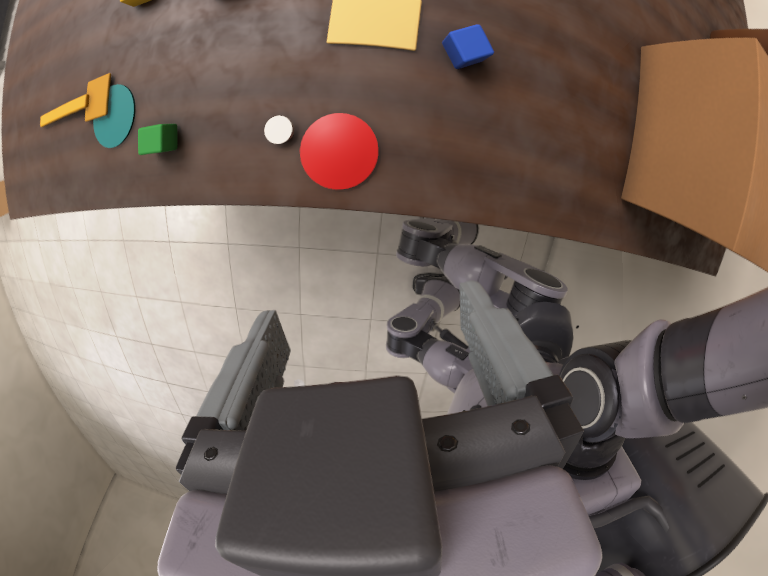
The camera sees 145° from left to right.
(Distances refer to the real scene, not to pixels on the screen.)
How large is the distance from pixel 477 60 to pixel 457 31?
3.4 cm

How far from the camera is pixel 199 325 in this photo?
1.395 metres

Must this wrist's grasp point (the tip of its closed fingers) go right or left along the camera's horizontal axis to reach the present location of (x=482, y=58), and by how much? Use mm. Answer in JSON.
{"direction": "right", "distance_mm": 96}

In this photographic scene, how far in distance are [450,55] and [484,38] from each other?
3.9 cm

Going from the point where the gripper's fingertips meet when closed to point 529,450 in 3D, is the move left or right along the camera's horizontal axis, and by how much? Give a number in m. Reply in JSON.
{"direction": "right", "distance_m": 0.039}

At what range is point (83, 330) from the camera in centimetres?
139.4

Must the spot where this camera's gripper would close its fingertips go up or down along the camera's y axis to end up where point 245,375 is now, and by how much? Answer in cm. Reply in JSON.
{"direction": "down", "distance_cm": 1.8}

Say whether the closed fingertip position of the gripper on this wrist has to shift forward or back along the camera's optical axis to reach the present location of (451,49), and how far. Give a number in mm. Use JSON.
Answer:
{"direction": "forward", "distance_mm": 55}

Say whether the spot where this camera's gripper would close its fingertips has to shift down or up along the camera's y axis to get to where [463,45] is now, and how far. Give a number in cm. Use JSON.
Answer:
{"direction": "up", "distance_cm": 22.7}

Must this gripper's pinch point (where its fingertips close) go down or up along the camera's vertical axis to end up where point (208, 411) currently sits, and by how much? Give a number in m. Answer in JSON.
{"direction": "down", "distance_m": 0.028}

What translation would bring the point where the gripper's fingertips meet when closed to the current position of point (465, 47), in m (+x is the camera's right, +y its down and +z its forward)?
(0.078, -0.225, 0.043)

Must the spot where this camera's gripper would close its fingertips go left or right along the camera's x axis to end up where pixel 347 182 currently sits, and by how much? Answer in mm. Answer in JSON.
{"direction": "left", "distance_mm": 28}

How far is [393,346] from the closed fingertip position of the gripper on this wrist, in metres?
0.814

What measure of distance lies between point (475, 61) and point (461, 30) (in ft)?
0.110

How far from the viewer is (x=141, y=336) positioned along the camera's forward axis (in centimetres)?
142.2

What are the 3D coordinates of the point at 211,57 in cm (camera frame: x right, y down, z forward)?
(-17.7, -23.6, 21.2)

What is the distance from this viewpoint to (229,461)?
61 millimetres

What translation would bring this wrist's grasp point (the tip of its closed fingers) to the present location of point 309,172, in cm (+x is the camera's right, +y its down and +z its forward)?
(-6.5, -12.9, 11.9)

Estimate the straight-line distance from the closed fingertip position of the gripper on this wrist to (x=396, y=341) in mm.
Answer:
796

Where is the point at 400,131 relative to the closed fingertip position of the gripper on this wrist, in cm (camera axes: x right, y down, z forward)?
(2.3, -16.7, 10.9)
